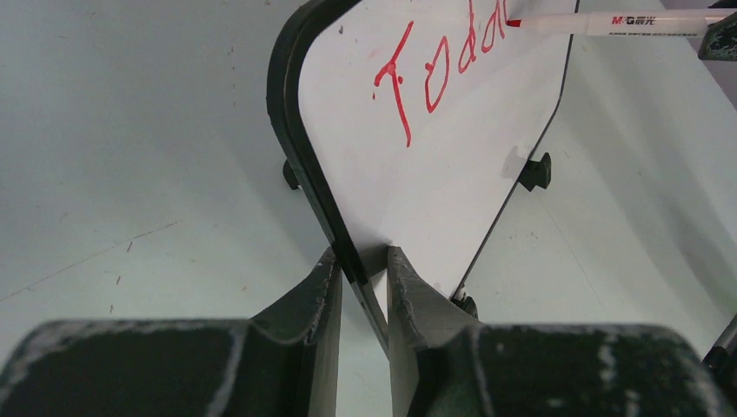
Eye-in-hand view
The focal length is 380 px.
Q1. Does pixel x=408, y=330 appear deeper in the image than pixel x=215, y=162?
A) Yes
B) No
A1. B

Q2. Pixel x=194, y=63 and pixel x=330, y=215: which one is nearer to the camera?
A) pixel x=330, y=215
B) pixel x=194, y=63
A2. A

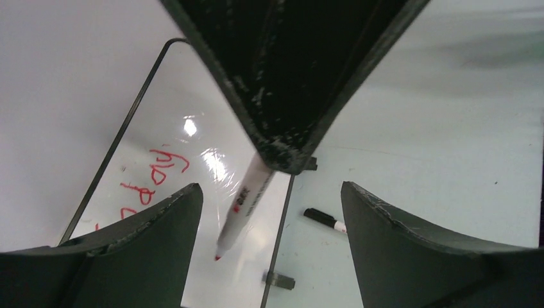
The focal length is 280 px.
Q3. Does pixel x=488, y=235 appear deeper in the image than pixel x=398, y=289?
A) No
B) Yes
A3. B

Q4. Pixel x=452, y=106 and pixel x=296, y=102: which one is nearer to the camera?
A) pixel x=296, y=102
B) pixel x=452, y=106
A4. A

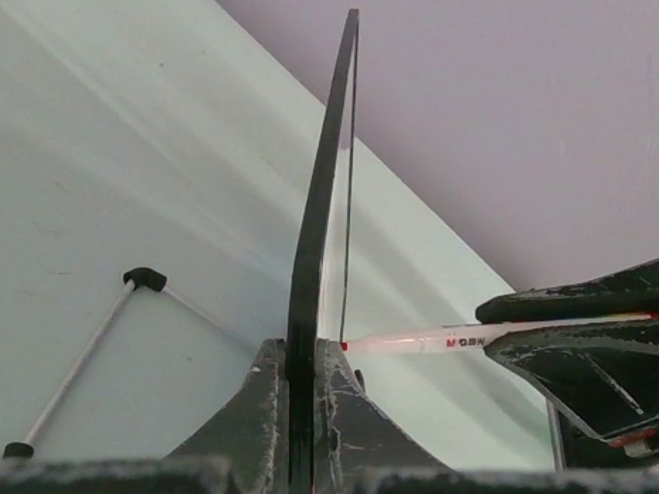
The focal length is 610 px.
Q5. Does pixel x=163, y=78 appear deeper in the image than pixel x=158, y=256?
A) Yes
B) No
A5. A

Q6. Pixel x=379, y=46 and pixel x=182, y=316: which one is nearer to the camera?
A) pixel x=182, y=316
B) pixel x=379, y=46
A6. A

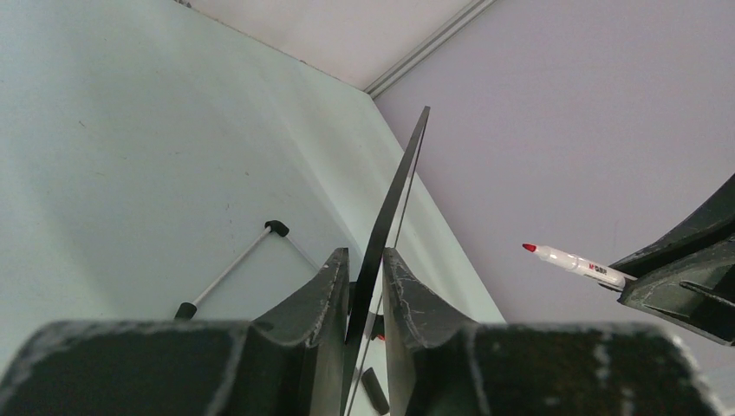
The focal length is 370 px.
Q7. Does pixel x=94, y=58 appear deeper in the image than pixel x=501, y=232?
A) No
B) Yes
A7. A

Q8. Pixel x=647, y=334 and pixel x=525, y=171: which one is nearer to the camera?
A) pixel x=647, y=334
B) pixel x=525, y=171
A8. A

